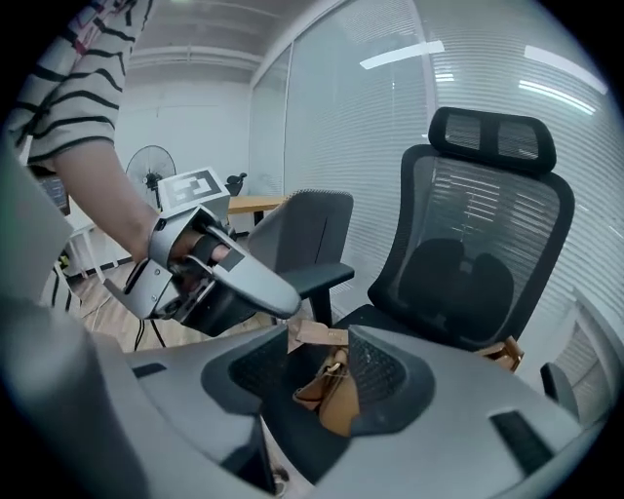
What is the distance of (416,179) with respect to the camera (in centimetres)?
37.1

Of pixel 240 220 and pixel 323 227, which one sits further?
pixel 240 220

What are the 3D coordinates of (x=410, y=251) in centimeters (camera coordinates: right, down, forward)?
(27.7, 0.3, 37.8)

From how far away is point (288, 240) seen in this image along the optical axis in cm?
44.0

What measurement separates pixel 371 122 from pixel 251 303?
826 mm

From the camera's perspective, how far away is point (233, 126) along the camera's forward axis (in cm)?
157.7

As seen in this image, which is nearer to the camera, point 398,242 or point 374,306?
point 398,242

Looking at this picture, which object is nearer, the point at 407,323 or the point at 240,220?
the point at 407,323

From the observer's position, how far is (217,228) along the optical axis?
125mm

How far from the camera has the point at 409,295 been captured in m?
0.384

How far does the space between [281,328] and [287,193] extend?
1238 millimetres

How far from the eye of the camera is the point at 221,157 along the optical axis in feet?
5.539

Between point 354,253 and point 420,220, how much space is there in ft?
1.496

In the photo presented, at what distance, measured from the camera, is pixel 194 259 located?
10.9cm

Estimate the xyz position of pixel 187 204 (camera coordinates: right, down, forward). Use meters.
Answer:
(-0.116, -0.043, 0.108)

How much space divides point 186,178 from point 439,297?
560 millimetres

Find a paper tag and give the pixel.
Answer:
(317, 337)

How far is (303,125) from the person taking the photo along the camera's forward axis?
0.855 meters
